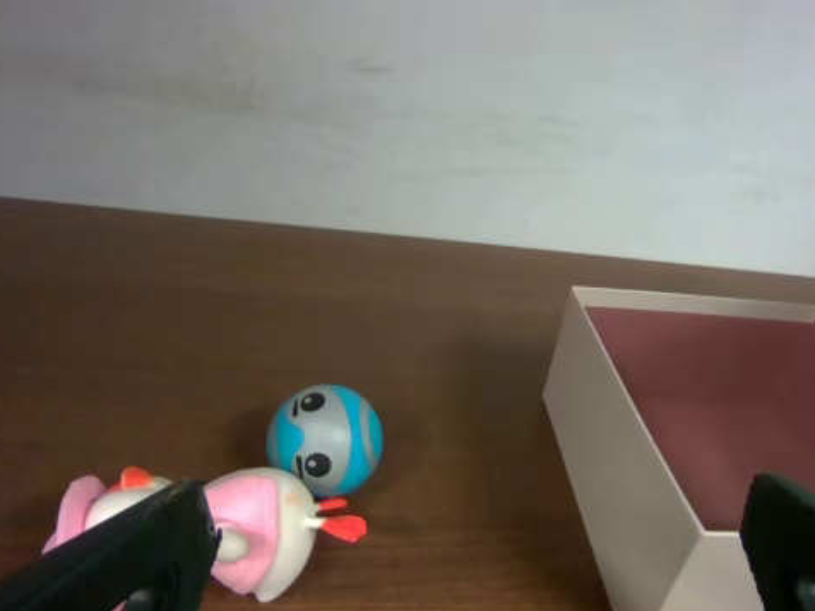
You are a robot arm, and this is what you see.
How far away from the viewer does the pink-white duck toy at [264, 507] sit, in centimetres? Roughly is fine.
23 centimetres
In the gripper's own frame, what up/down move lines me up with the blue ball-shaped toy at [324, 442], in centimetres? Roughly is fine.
Down 10 centimetres
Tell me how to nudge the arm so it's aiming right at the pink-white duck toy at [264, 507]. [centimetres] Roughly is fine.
Left 9 centimetres, down 11 centimetres
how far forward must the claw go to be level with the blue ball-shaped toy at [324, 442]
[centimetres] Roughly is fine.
14 centimetres
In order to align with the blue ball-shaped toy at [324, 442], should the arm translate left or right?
Left
